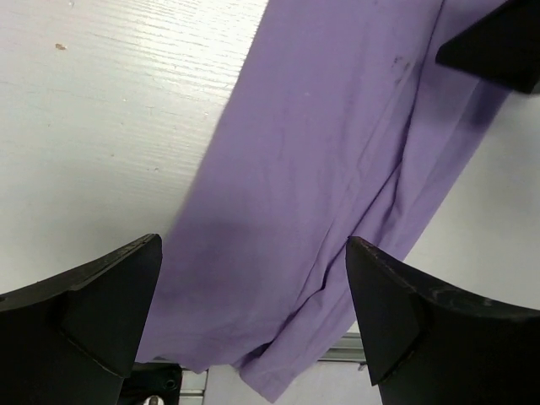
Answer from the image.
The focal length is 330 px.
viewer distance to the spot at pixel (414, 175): 30 cm.
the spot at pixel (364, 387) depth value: 35 cm.
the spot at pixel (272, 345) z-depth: 32 cm.
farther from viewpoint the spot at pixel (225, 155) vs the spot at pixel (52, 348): The spot at pixel (225, 155).
